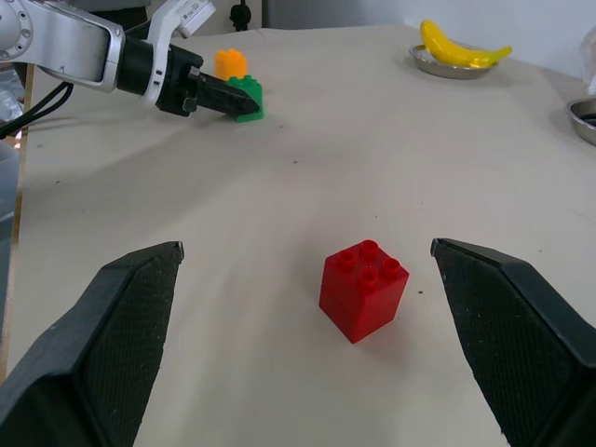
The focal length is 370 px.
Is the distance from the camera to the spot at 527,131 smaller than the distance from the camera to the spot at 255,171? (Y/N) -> N
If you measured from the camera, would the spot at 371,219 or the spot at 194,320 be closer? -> The spot at 194,320 is closer to the camera.
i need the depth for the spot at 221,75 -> Around 48.6 centimeters.
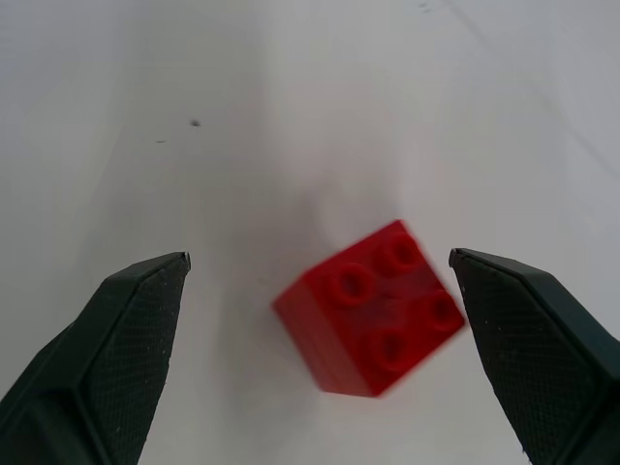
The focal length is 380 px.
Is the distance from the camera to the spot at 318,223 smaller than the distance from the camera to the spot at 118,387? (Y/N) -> N
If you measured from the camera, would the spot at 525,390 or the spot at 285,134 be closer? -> The spot at 525,390 is closer to the camera.
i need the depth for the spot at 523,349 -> Around 7.1 centimeters.
